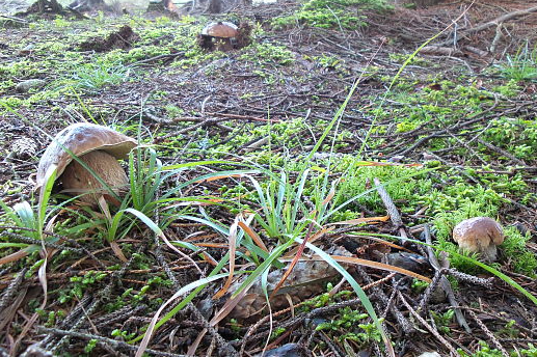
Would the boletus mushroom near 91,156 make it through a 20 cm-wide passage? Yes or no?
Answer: yes
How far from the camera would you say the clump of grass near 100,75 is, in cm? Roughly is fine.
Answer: 115 cm
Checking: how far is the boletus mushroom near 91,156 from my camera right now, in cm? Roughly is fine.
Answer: 53 cm
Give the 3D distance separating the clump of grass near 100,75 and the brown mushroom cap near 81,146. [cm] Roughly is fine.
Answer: 77 cm
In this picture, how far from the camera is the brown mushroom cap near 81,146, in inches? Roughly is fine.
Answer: 19 in
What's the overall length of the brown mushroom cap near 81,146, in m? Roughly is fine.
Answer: 0.11 m
